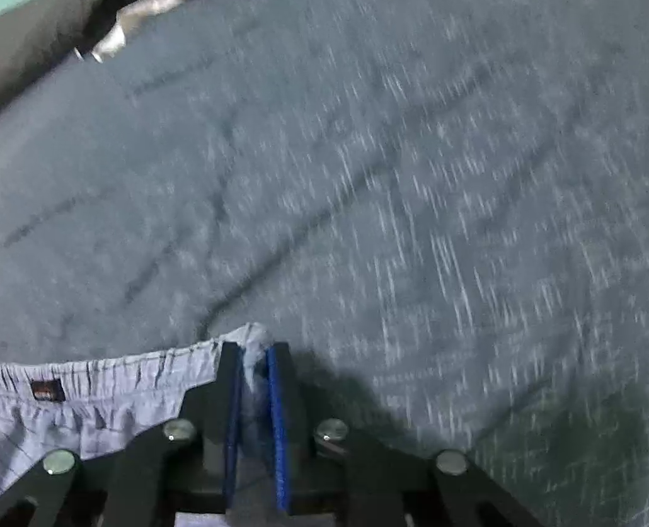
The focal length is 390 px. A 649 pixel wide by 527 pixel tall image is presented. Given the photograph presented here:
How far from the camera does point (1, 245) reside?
30.6cm

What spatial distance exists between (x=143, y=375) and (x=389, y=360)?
0.115 meters

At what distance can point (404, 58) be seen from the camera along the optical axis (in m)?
0.264

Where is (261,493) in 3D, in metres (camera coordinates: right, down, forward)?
(-0.019, 0.080, 0.117)

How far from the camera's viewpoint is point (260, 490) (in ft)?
0.384

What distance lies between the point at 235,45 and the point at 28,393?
1.267ft

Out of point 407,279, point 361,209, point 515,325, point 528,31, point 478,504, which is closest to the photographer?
point 478,504

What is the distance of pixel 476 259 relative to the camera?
17.0 centimetres

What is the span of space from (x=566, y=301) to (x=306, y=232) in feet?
0.439

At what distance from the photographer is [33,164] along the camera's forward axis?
38.7 centimetres

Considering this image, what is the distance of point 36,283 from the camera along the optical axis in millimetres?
250

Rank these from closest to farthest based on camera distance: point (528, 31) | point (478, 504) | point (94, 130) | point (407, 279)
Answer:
point (478, 504) < point (407, 279) < point (528, 31) < point (94, 130)

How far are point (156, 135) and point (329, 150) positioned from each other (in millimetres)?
177

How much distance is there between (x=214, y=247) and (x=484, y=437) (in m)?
0.169

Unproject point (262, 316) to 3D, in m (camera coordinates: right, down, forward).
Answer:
(-0.029, 0.025, 0.183)

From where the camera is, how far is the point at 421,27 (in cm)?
28.4

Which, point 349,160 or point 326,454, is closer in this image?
point 326,454

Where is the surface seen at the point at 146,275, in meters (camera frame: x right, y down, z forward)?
(-0.107, 0.008, 0.218)

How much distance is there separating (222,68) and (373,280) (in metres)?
0.291

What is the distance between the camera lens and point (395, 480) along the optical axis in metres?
0.065

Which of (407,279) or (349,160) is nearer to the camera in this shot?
(407,279)

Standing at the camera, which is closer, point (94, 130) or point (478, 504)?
point (478, 504)

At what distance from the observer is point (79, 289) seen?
230mm
